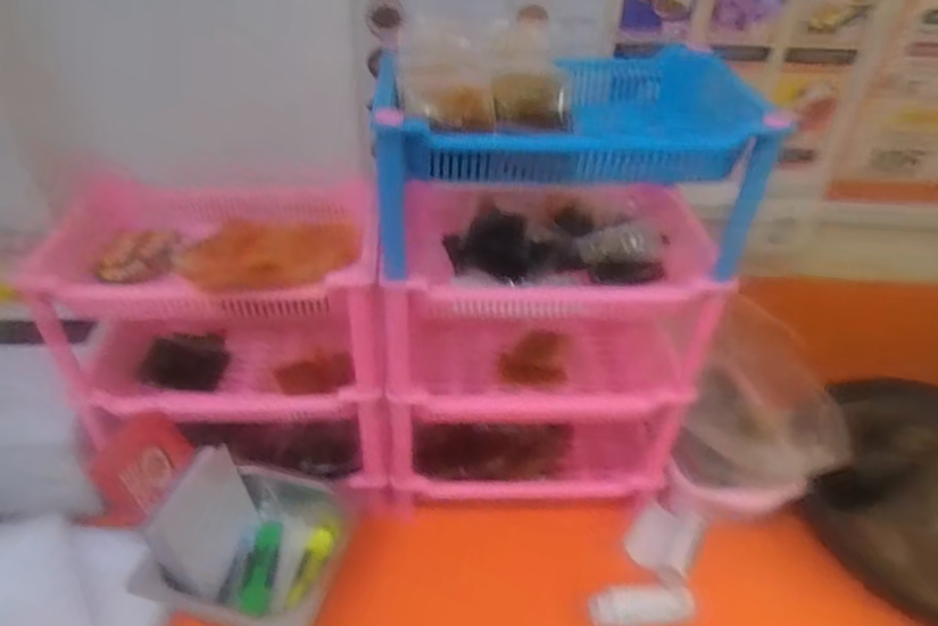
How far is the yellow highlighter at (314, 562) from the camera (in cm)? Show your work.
Edges: (326, 526), (293, 607)
Actual size ≈ 8.8 cm
Size in pixels = √((326 - 293)² + (607 - 526)²) = 87 px
Focal length ≈ 630 px
Depth = focal length · actual size / size in pixels = 630 · 8.8 / 87 = 63.7 cm
